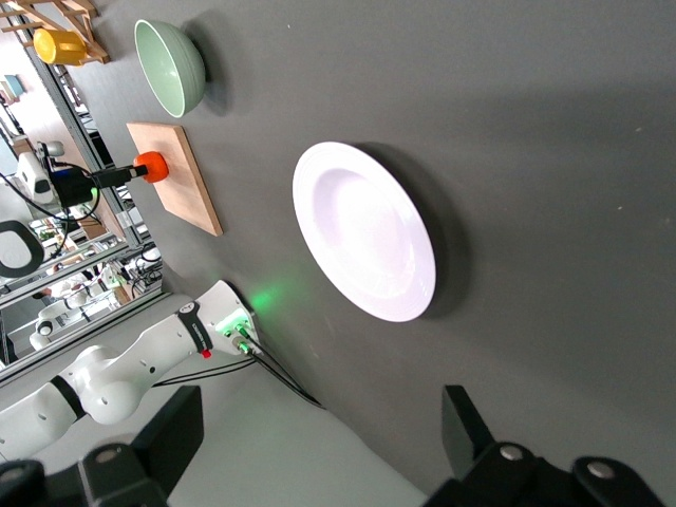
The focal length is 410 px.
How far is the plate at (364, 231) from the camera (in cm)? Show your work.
Real size ≈ 21.3 cm
Edge pixels: (309, 149), (420, 315)
Apparent size = √((420 − 309)² + (315 − 149)²) = 200 px
Distance from the camera = focal length × real size / apparent size = 410 × 21.3 / 200 = 43.7 cm
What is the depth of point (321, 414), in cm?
92.5
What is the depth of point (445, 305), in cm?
44.9
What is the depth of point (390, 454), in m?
0.766
